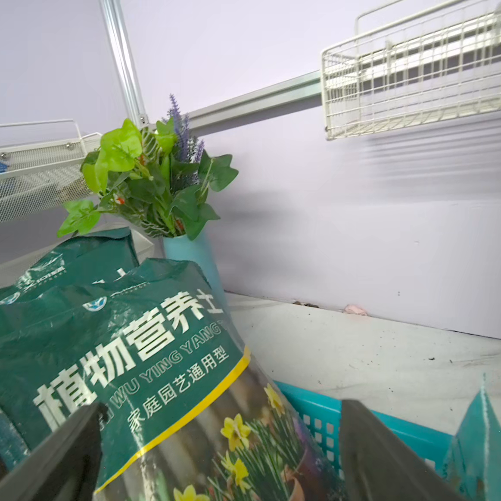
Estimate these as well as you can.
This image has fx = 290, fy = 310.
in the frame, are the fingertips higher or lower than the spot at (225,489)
Higher.

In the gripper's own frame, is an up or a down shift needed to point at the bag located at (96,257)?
Down.

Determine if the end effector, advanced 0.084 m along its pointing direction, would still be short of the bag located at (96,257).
Yes.

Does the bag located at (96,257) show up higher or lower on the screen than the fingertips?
Higher.

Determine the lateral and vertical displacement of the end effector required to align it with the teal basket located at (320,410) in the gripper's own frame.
Right 0.093 m; down 0.150 m.

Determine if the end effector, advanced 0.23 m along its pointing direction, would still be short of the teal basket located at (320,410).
No.

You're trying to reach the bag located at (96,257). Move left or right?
Left.

